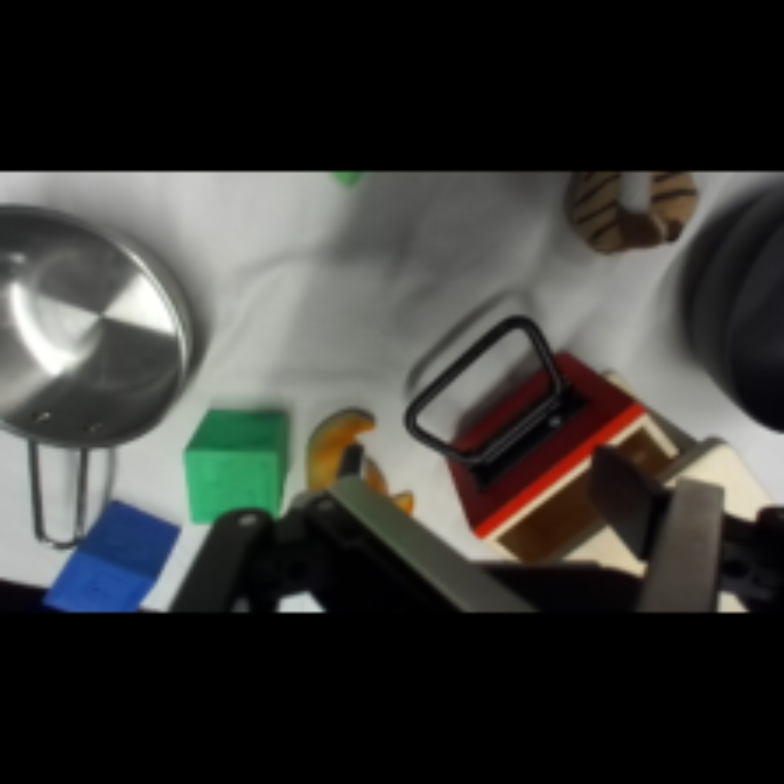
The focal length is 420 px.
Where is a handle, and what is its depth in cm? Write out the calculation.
Location: (498, 442)
Endpoints: (457, 361), (523, 433)
Span in pixels = √((523 - 457)² + (433 - 361)²) = 98 px
True span ≈ 6.4 cm
Distance from the camera = focal length × true span / span in pixels = 420 × 6.4 / 98 = 27.4 cm
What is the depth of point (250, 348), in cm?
28.5
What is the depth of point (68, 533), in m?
0.332
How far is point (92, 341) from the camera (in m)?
0.271
